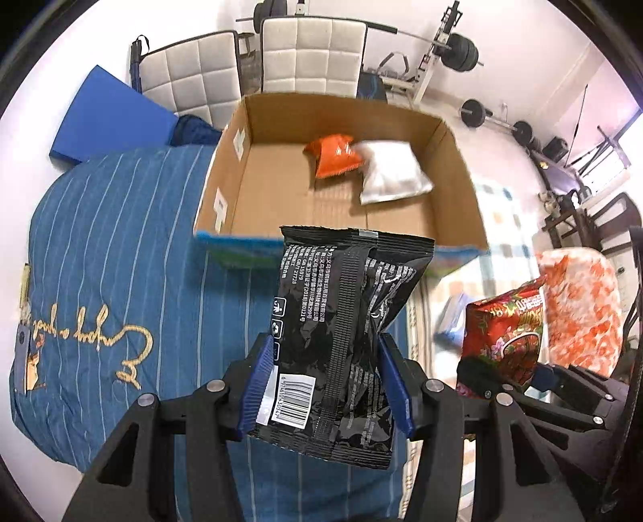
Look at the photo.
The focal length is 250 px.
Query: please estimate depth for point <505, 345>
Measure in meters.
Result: 0.112 meters
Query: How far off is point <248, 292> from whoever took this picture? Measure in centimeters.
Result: 30.3 centimeters
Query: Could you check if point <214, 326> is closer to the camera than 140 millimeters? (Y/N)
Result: N
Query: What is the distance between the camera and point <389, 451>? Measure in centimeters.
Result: 9.0 centimeters
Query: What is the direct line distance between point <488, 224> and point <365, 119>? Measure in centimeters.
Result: 29.0 centimeters
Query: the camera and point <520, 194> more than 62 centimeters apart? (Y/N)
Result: Y
